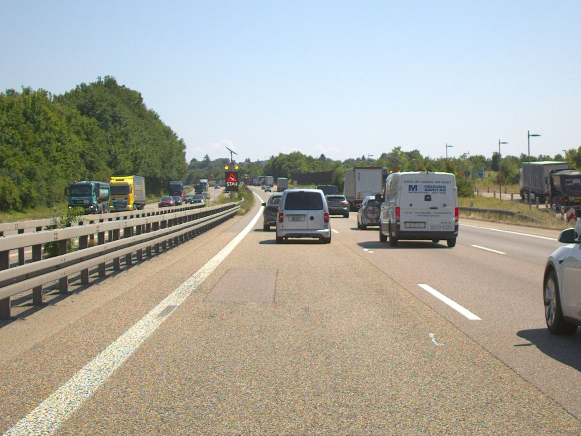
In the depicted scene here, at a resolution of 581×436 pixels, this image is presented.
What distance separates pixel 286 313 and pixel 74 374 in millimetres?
6121

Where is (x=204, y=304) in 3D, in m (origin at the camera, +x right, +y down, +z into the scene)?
(-1.22, 1.21, 17.65)

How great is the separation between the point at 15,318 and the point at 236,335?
2855 mm

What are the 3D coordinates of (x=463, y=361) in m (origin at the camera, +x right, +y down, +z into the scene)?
(1.63, 1.34, 11.72)

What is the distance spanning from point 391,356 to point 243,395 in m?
2.79

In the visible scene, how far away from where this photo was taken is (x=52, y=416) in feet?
28.5

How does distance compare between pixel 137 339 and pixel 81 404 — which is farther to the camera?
pixel 137 339

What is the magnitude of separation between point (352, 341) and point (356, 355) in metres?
1.22

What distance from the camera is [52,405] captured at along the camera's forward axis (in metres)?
9.12

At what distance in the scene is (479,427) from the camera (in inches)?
328

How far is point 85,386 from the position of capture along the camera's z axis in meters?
10.0

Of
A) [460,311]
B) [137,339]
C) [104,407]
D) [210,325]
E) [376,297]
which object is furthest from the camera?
[376,297]

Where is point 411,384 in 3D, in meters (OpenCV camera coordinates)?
(1.00, 1.37, 10.28)

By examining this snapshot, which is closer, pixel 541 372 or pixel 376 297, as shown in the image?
pixel 541 372

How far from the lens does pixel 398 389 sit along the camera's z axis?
9983 mm

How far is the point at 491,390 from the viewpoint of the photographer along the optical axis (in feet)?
32.5

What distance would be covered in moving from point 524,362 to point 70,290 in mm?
9409

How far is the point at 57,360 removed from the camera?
454 inches

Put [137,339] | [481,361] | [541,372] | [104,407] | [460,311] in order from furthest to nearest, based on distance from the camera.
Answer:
1. [460,311]
2. [137,339]
3. [481,361]
4. [541,372]
5. [104,407]

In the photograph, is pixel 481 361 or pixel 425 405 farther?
pixel 481 361

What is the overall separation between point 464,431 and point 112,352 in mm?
4929

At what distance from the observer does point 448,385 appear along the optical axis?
10.2 meters

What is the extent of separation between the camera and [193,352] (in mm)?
12202
